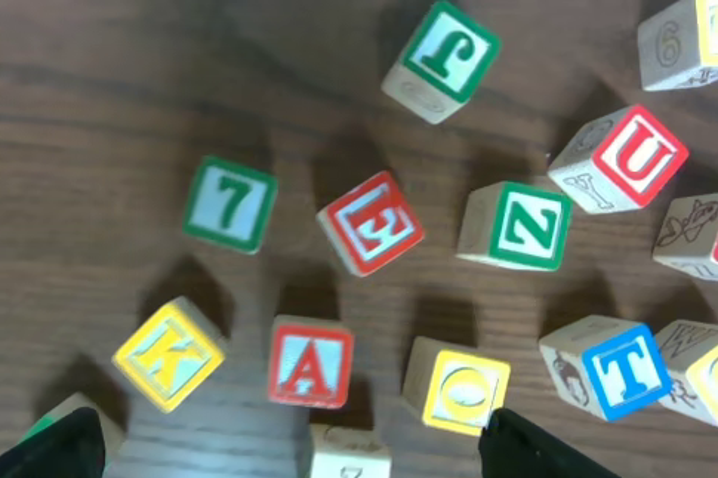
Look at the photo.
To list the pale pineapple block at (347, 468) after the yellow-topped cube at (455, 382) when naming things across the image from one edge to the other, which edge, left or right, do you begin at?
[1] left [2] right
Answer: 2
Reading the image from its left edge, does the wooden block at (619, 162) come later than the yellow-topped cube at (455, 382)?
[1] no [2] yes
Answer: 2
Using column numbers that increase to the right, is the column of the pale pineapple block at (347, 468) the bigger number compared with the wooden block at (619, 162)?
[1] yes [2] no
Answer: 2
